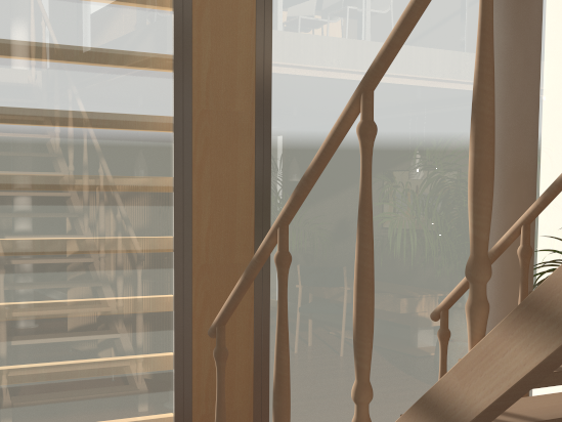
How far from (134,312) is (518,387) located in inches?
123

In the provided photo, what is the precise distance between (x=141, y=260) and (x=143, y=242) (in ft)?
0.31

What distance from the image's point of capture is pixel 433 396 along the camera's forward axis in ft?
6.30

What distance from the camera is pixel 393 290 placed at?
537 cm

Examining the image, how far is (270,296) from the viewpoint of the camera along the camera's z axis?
498cm

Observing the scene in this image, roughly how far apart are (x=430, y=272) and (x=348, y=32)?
1.51m

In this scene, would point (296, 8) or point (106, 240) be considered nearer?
point (106, 240)

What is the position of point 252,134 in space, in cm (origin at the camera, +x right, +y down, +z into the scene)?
(-15, -40, 489)

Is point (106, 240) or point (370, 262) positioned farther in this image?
point (106, 240)

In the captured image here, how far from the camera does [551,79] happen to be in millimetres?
5927

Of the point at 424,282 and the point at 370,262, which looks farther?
the point at 424,282

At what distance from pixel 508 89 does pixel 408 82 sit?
1934 millimetres

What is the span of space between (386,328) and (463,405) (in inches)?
139

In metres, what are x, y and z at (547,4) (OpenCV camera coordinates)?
(1.71, -1.32, 5.89)

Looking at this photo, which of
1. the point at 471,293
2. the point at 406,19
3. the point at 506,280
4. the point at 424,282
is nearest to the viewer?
the point at 471,293

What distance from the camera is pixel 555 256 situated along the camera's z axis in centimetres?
599

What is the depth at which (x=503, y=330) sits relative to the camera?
5.68 feet

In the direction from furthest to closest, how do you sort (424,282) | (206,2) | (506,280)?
(424,282) > (206,2) > (506,280)

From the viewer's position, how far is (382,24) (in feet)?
17.3

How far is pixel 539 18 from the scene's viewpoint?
349 cm

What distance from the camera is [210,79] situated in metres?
4.77

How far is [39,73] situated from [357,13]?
184cm

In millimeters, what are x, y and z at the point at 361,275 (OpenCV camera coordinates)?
(197, 156, 2197)
